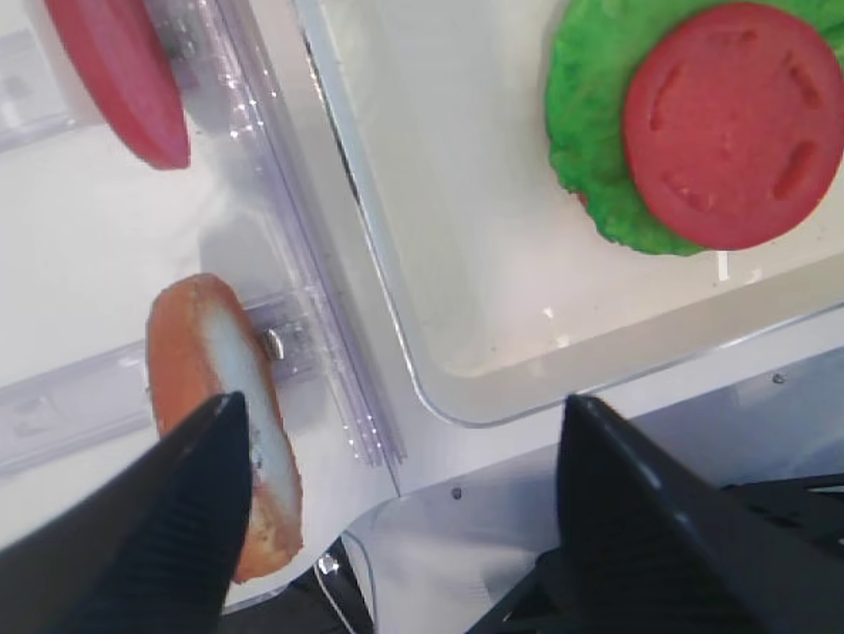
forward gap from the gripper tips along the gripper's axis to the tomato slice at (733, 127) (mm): 135
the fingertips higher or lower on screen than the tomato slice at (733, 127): lower
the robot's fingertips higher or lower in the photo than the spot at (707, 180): lower
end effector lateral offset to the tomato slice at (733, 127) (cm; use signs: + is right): 11.3
